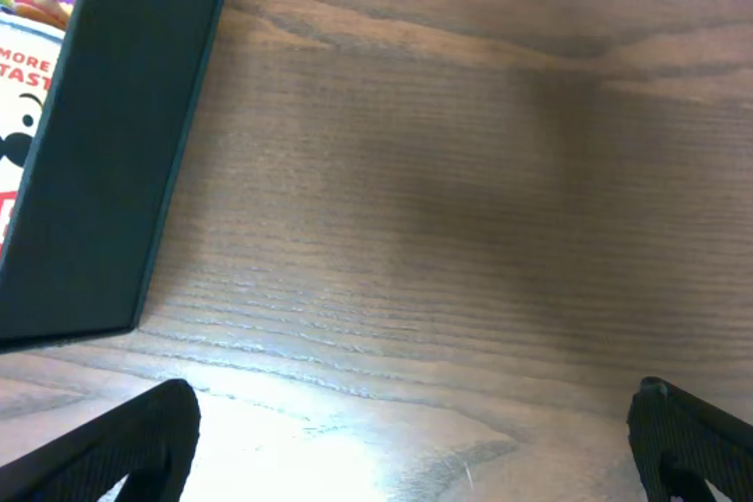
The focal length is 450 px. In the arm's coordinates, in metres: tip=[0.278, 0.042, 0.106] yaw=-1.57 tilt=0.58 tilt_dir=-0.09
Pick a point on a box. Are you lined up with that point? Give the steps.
Box: pixel (74, 264)
Going straight down, the gripper lands at: (392, 360)
Gap right in the picture ≈ -0.111 m
Gap up in the picture ≈ 0.037 m
Picture right, in the arm's axes = (cos(yaw), sin(yaw)) = (cos(-1.57), sin(-1.57)) = (0.001, -1.000)
Picture up, in the arm's axes = (-sin(yaw), cos(yaw)) = (1.000, 0.001)
Move = gap right * picture right + gap up * picture up = -0.111 * (0.001, -1.000) + 0.037 * (1.000, 0.001) = (0.037, 0.111) m
New position = tip + move = (0.278, 0.042) + (0.037, 0.111) = (0.315, 0.153) m
Length of the move = sqrt(0.037^2 + 0.111^2) = 0.117 m
Lined up (within 0.02 m)? 0.117 >= 0.02, so no
